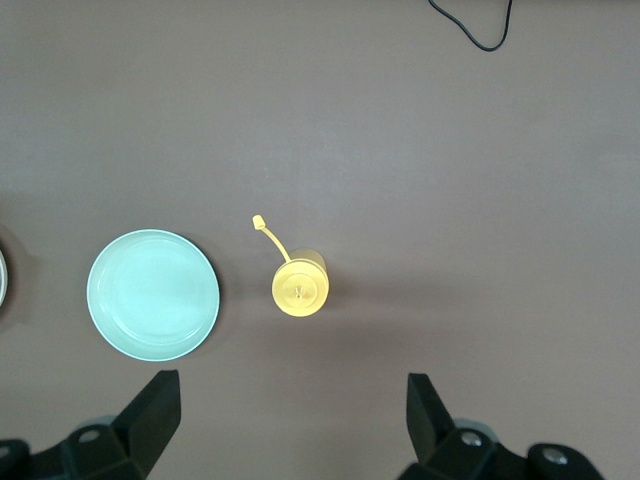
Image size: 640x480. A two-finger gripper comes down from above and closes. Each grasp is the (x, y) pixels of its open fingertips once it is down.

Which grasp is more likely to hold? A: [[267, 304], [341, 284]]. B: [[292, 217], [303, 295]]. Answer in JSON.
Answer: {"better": "A", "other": "finger_hits_object"}

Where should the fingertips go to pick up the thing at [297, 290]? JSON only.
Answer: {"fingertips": [[268, 293], [335, 276]]}

